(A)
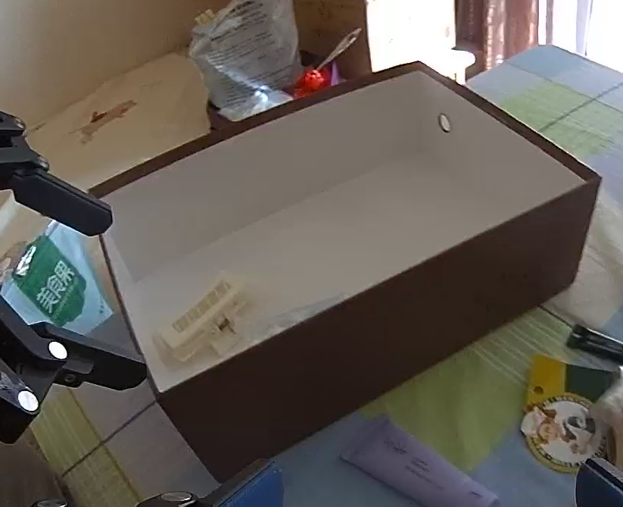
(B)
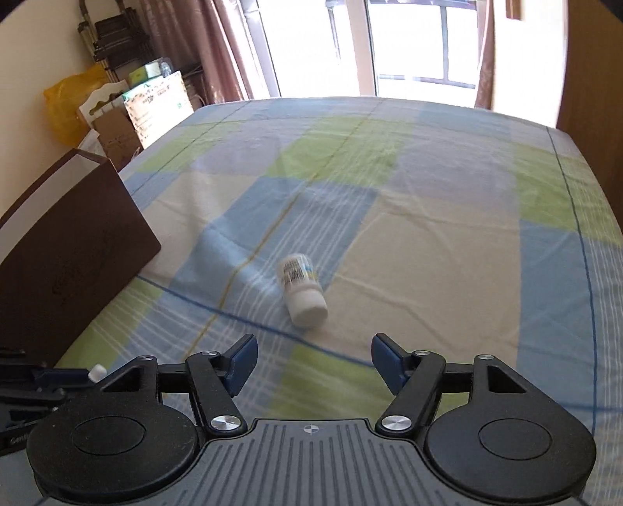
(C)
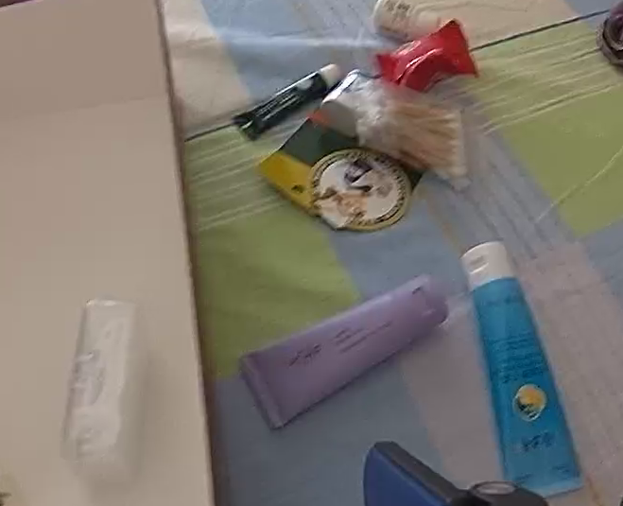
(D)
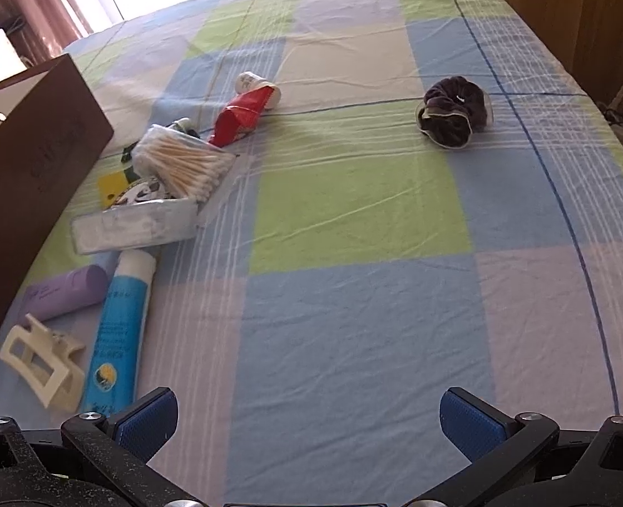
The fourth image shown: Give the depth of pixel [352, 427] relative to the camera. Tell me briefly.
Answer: Estimated at 8.2 in.
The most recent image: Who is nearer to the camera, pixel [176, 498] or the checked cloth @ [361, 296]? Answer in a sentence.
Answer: That's pixel [176, 498].
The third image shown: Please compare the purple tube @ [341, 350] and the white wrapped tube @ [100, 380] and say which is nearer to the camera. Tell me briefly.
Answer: Should be the white wrapped tube.
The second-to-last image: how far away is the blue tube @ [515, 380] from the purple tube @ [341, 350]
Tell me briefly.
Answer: About 3.8 in apart.
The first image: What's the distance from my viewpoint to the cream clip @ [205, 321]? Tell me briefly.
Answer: About 18.1 in from the camera.
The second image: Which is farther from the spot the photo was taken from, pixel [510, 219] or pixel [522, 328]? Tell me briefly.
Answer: Farther: pixel [510, 219]
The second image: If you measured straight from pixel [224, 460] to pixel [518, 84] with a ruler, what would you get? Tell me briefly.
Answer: Roughly 37.0 in.
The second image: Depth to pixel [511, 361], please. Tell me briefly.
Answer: Somewhere near 6.0 in.
